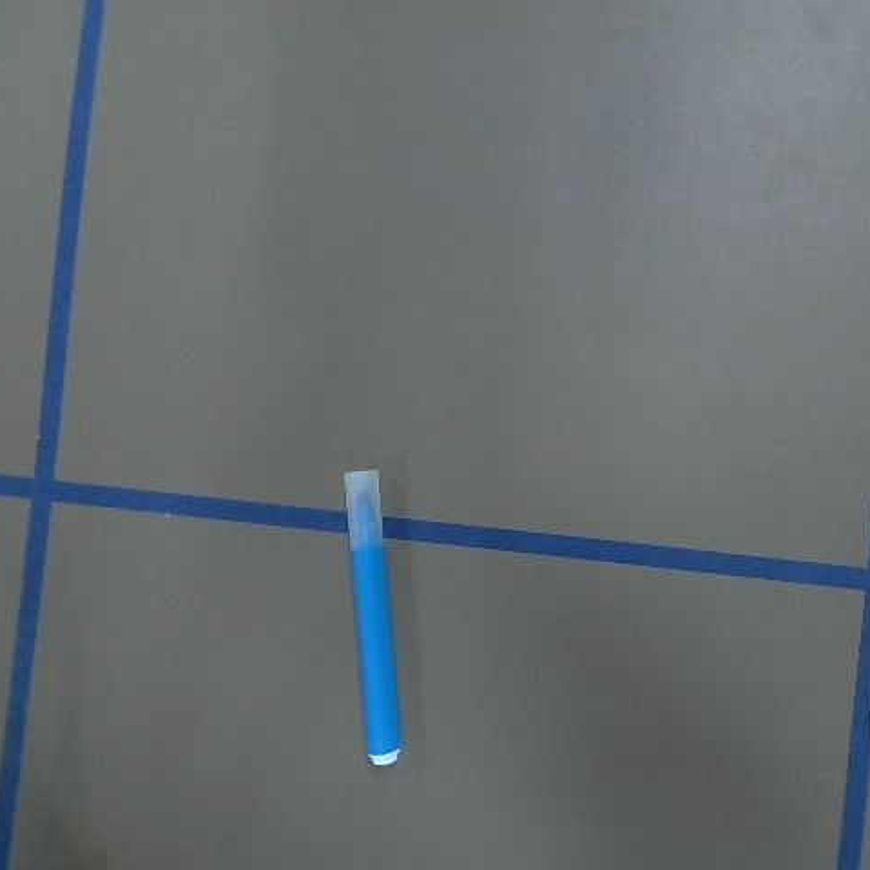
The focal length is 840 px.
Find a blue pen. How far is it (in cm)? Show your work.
Pixel: (365, 517)
Endpoints: (361, 472), (385, 763)
Span in the image = √((385 − 361)² + (763 − 472)²) = 292 px
Actual span ≈ 13.1 cm
Depth = focal length × actual span / span in the image = 840 × 13.1 / 292 = 37.7 cm
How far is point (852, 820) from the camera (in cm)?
37.7
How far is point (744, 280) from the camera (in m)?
0.385
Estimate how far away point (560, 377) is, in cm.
38.8
